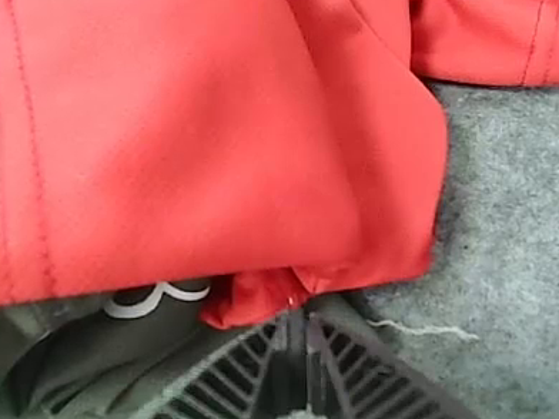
Distance of point (60, 59) from the lens? Round it. Tell me briefly.
=> Around 13 cm.
Check: point (208, 200) nearer than 8 cm to camera? Yes or no?
=> No
If I'm looking through this camera, how far away is point (30, 409)? Round it. Tell me briefly.
=> The camera is 18 cm from point (30, 409).
Estimate the extra distance from the camera to point (64, 24) compared with point (4, 314). Round it. Tell me briefly.
=> Roughly 2 cm farther from the camera.
What's the spatial distance between point (4, 314) and point (370, 265)? Round it. Tell me briefly.
=> 9 cm or so.
How distant is point (60, 59) from point (178, 70)? Round it. Tell me briefly.
=> Close to 2 cm.
